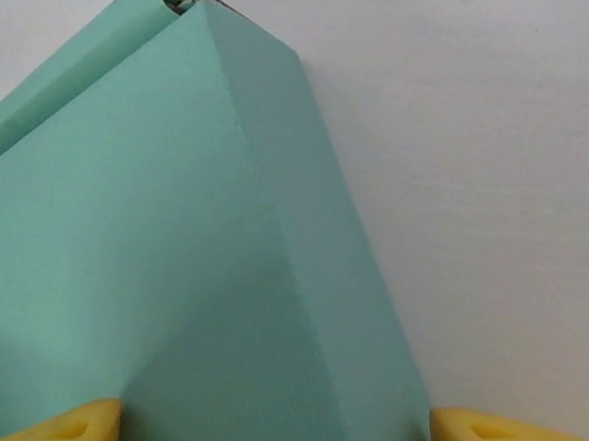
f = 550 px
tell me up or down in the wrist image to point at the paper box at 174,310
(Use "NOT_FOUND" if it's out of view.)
Up
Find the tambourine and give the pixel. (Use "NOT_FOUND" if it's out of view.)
NOT_FOUND
